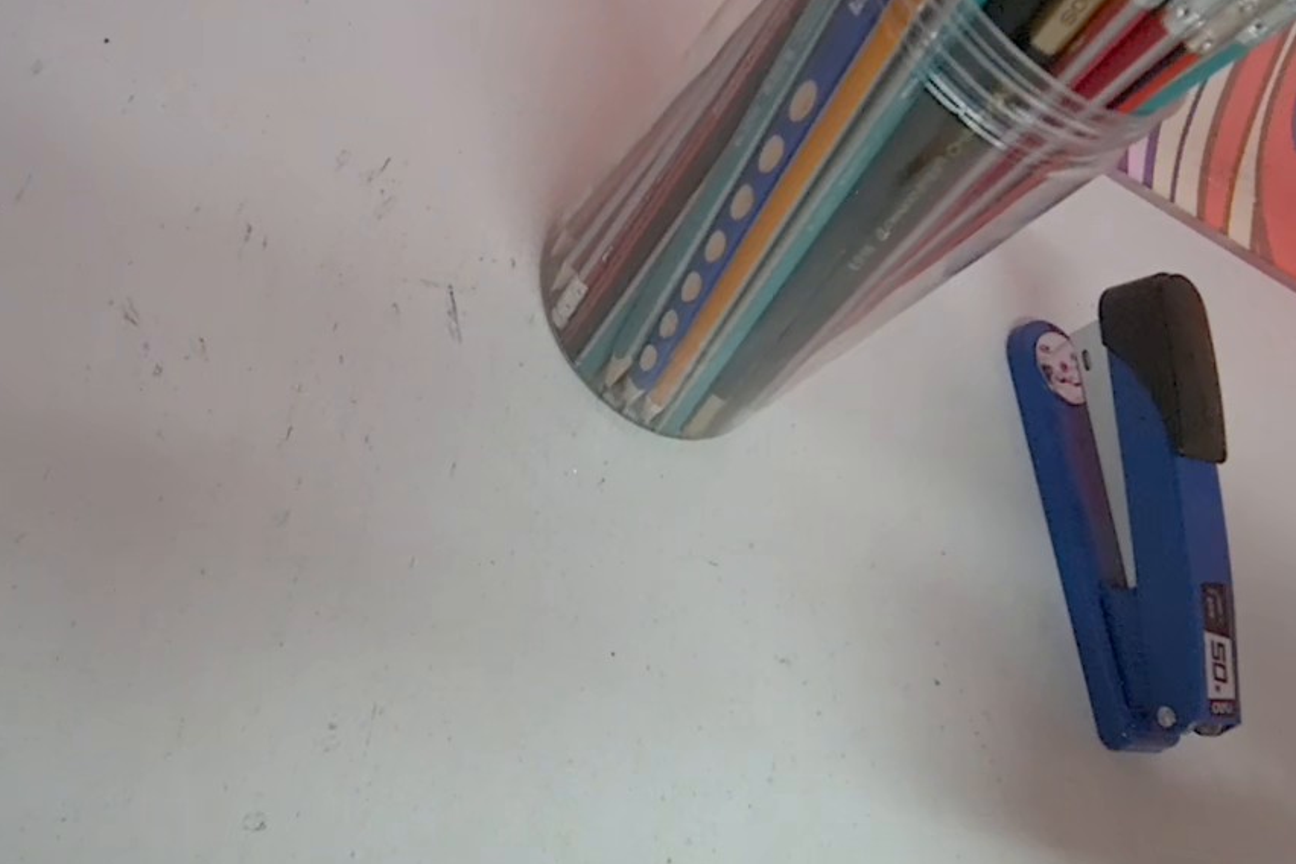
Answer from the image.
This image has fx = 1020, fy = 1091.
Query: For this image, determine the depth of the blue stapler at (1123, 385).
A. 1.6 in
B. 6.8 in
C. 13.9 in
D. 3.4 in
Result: C. 13.9 in
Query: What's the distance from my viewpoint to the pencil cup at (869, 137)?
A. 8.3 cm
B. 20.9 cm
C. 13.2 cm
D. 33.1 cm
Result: B. 20.9 cm
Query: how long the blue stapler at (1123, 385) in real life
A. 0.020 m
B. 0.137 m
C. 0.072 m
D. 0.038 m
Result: B. 0.137 m
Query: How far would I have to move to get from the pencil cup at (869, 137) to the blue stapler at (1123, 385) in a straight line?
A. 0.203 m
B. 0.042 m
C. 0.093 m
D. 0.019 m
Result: A. 0.203 m
